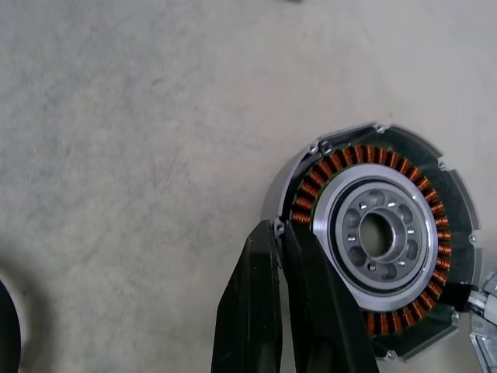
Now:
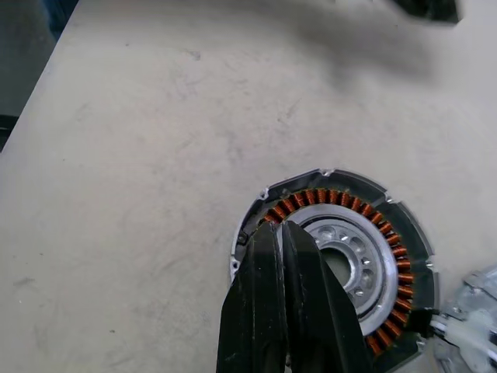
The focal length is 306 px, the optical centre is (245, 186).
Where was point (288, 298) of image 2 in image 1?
on the gripper
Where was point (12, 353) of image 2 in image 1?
out of view
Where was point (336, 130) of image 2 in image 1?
out of view
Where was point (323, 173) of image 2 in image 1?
moved
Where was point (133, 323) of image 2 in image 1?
out of view
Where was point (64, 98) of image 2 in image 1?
out of view
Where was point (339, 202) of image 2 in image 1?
moved
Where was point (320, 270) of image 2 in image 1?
on the gripper
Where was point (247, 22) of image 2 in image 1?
out of view
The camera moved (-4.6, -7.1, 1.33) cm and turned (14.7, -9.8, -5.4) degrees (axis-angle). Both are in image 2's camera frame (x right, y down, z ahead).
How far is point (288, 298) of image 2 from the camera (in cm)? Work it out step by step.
Same point in image 1: it moves with the camera, so can't triangulate
Estimated depth ≈ 7.3 cm
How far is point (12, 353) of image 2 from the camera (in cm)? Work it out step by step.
Same point in image 1: out of view, so can't triangulate
Estimated depth ≈ 11.9 cm
